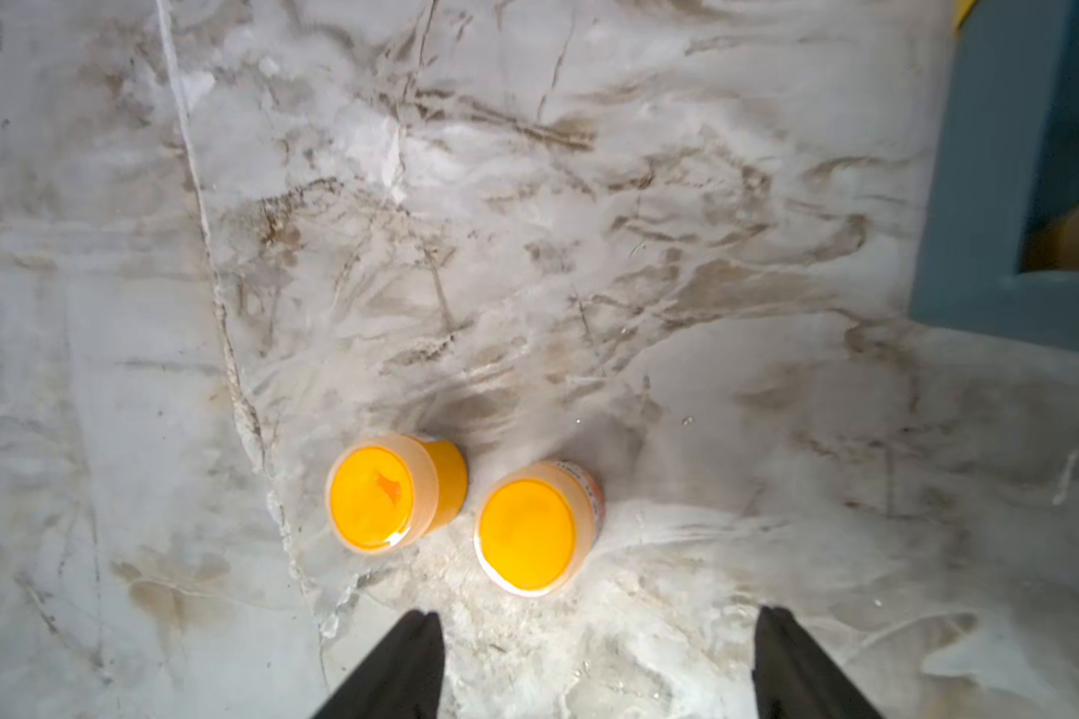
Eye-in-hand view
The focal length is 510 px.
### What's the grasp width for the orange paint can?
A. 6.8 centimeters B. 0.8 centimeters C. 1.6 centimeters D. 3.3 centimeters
D.

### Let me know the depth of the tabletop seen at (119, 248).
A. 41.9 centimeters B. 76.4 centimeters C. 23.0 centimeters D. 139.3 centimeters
C.

